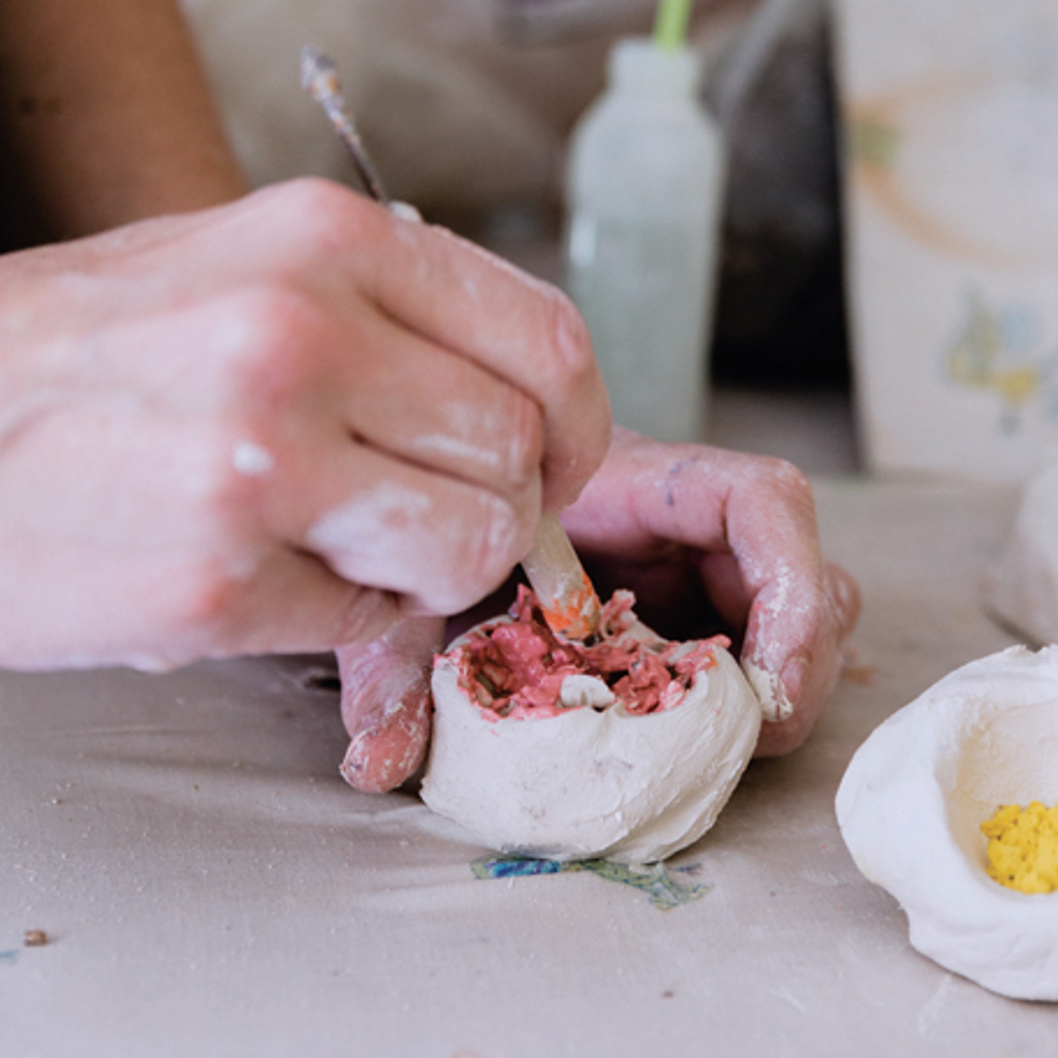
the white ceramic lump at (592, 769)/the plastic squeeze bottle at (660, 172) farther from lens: plastic squeeze bottle
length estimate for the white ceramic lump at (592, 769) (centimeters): 6.9
